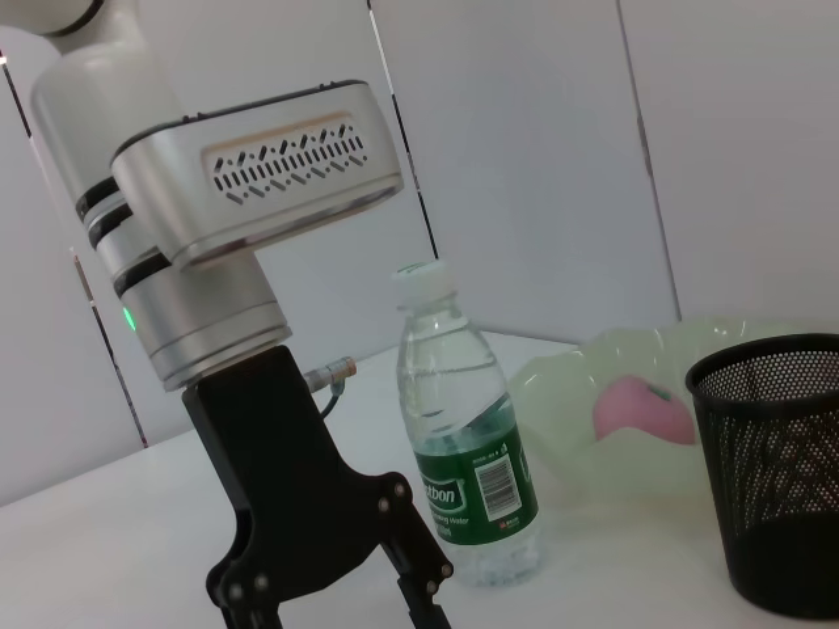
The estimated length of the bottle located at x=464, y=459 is 18.1 cm.
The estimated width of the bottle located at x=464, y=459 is 6.0 cm.
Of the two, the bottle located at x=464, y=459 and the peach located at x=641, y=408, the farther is the peach.
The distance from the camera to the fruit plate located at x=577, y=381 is 60.9 cm.
